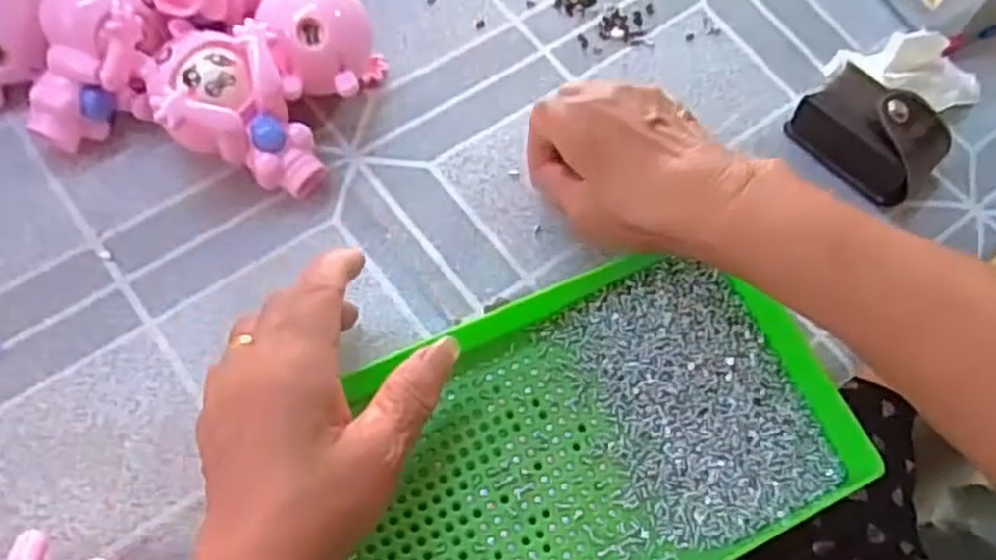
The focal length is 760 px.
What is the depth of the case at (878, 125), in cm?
43.6
